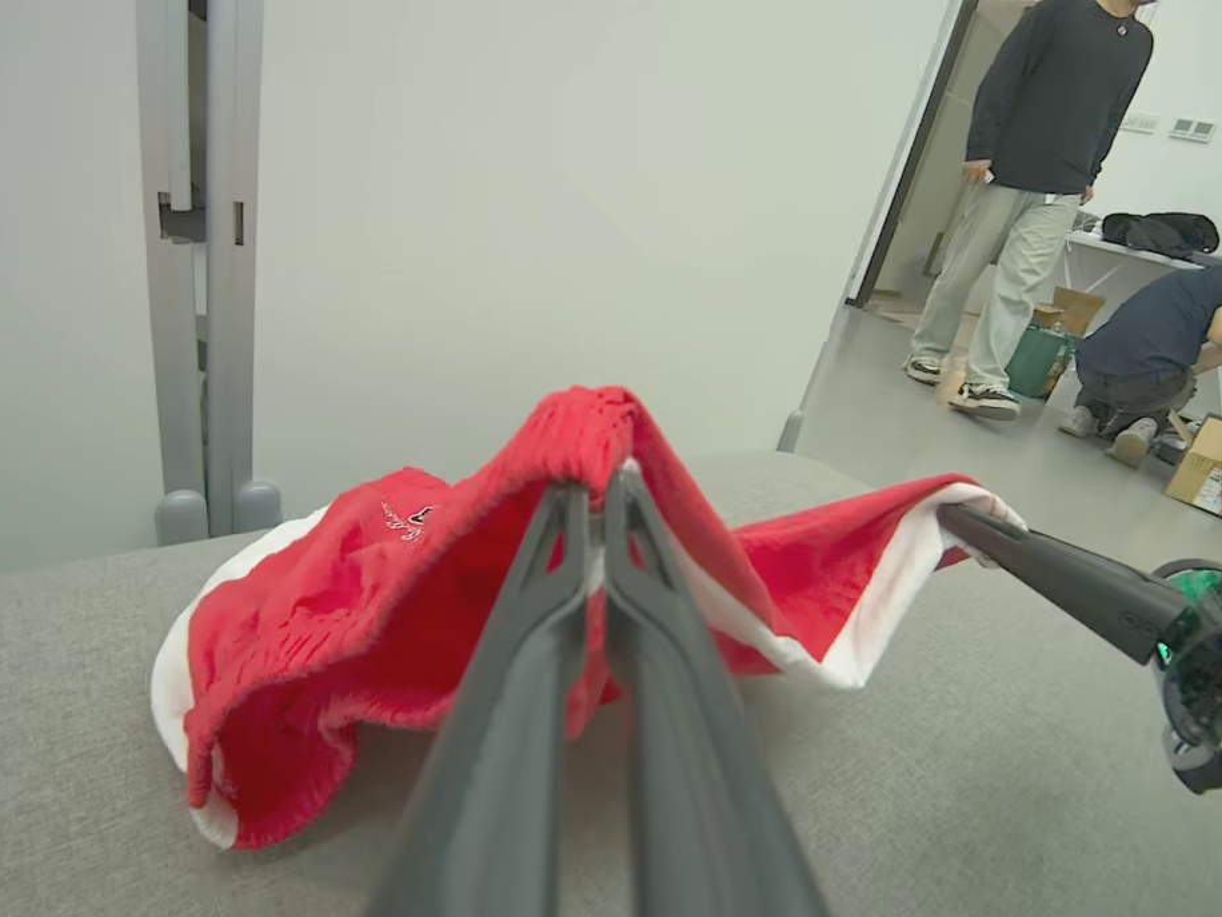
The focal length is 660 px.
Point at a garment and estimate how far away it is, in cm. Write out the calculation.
Pixel: (1062, 78)
Opposite edges: (991, 66), (1119, 124)
Size in pixels = √((1119 - 991)² + (124 - 66)²) = 141 px
Actual size ≈ 44.2 cm
Depth = focal length × actual size / size in pixels = 660 × 44.2 / 141 = 206.9 cm
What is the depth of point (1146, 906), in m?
0.261
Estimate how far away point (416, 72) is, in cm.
55.6
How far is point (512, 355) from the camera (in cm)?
75.3
